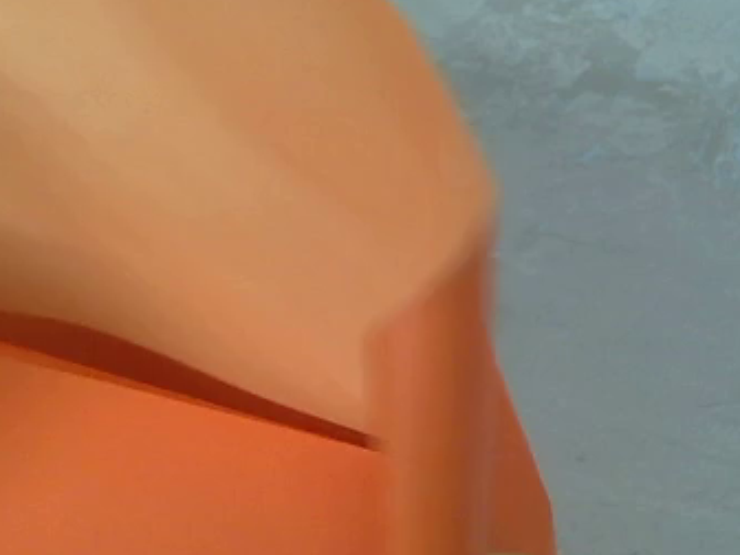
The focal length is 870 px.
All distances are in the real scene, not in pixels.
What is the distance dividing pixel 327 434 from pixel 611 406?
0.165 metres

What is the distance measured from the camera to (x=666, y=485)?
240 millimetres

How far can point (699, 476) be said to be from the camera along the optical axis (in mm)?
239

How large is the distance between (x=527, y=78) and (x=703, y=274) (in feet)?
0.362

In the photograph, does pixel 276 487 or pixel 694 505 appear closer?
pixel 276 487

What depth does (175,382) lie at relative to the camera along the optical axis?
0.402ft

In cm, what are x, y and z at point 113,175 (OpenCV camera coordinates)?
(-2.9, -1.2, 10.1)

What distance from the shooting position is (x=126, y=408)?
12.2cm

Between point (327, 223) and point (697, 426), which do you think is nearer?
point (327, 223)

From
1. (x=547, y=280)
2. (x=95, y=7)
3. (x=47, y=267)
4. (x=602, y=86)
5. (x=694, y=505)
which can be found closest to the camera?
(x=95, y=7)

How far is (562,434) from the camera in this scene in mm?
257

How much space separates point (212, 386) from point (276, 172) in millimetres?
37

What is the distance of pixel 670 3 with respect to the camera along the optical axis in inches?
13.35

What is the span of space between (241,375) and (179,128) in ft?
0.111

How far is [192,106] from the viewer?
0.095 m

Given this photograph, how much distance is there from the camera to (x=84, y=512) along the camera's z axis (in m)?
0.120

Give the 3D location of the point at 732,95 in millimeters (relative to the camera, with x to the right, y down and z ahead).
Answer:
(133, -67, 307)

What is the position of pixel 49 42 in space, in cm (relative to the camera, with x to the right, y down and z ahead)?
(-3.4, -2.5, 9.6)

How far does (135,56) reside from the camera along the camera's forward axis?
95mm

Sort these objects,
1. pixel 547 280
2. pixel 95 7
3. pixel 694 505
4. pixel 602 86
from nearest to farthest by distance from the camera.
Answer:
pixel 95 7
pixel 694 505
pixel 547 280
pixel 602 86

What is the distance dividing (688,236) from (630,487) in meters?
0.089

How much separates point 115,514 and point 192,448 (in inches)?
0.53

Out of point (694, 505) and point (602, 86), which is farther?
point (602, 86)
